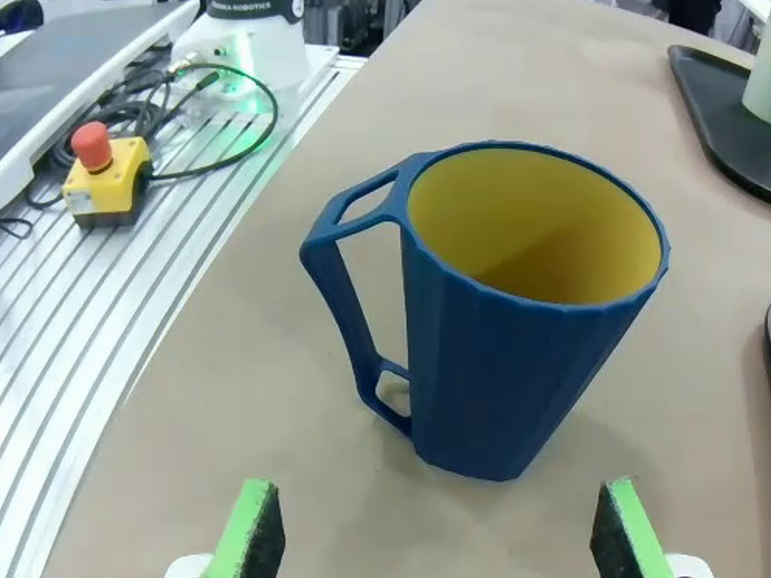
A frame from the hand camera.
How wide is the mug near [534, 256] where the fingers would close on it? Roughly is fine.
10 cm
